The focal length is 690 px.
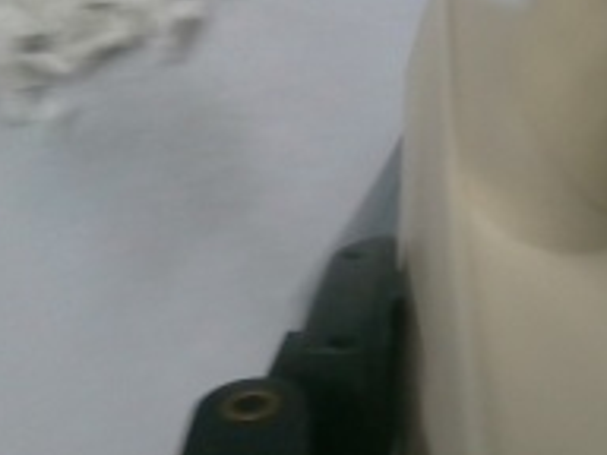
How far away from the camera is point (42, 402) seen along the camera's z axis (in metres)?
0.211

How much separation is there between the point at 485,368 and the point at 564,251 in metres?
0.022

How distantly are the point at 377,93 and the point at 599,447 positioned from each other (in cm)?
15.0

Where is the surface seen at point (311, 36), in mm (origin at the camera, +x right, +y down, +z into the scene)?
(4, -59, 221)

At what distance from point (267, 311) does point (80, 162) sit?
3.77 inches

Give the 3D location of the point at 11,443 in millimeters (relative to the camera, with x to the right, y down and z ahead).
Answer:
(-80, 61, 210)

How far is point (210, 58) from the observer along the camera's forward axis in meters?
0.238

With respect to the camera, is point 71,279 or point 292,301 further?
point 71,279

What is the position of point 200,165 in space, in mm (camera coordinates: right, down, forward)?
(-29, -18, 219)

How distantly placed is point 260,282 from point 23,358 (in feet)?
0.262

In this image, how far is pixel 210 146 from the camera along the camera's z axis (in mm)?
221

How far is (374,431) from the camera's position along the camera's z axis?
0.074m

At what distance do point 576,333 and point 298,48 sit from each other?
0.165m

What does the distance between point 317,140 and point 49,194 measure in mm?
97

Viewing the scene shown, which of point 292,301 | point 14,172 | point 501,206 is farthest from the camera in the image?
point 14,172

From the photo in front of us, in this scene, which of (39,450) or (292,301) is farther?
(39,450)

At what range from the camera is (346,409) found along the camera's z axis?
7.5cm

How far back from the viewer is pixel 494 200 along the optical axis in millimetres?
89

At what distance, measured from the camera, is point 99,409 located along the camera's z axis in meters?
0.200

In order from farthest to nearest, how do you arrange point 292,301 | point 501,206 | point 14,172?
point 14,172, point 292,301, point 501,206

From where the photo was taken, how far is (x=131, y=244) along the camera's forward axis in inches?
8.64

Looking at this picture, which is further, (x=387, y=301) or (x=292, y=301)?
(x=292, y=301)

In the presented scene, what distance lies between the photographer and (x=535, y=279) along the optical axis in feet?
0.264
